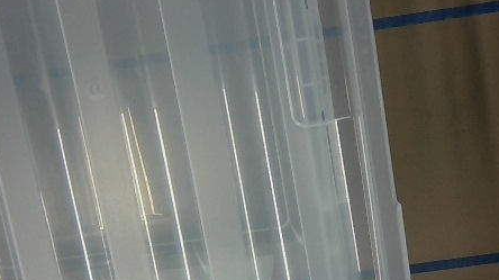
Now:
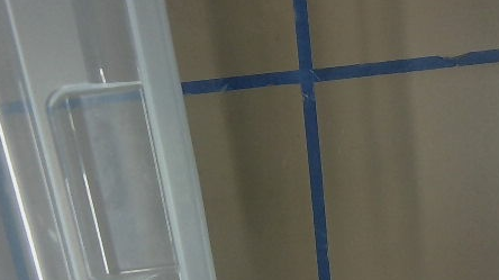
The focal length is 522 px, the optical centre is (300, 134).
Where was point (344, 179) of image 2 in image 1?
out of view
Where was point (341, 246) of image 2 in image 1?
out of view
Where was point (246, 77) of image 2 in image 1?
out of view
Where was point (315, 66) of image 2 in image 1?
out of view
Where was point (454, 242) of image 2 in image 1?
out of view
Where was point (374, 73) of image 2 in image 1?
out of view
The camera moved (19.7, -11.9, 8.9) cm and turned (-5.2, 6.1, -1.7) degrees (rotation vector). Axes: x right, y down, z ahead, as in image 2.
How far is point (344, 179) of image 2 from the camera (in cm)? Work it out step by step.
Match in image 1: out of view, so can't triangulate
Depth ≈ 41.6 cm
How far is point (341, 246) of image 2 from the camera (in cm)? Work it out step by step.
Match in image 1: out of view, so can't triangulate
Depth ≈ 42.9 cm
